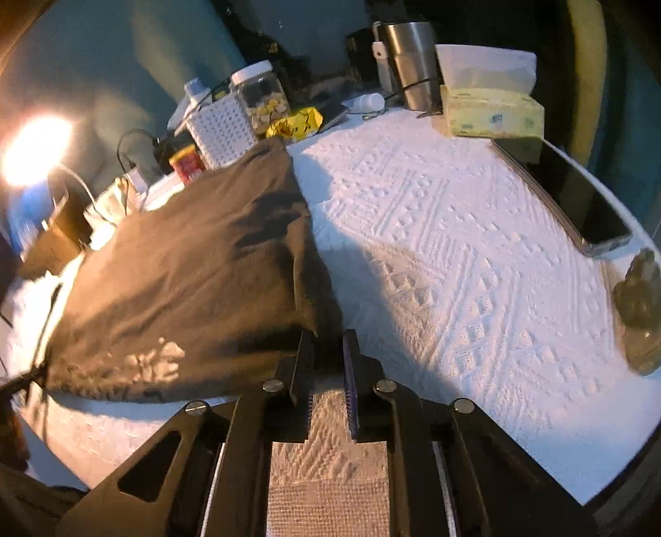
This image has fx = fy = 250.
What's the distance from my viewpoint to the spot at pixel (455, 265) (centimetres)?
approx. 13.8 cm
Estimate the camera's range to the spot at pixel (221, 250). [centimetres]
approx. 18.8 cm
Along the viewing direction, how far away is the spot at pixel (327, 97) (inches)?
approx. 21.3 in
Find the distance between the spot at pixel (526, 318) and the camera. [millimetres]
approx. 102 mm
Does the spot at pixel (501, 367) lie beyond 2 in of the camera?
yes
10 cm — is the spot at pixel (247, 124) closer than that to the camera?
no
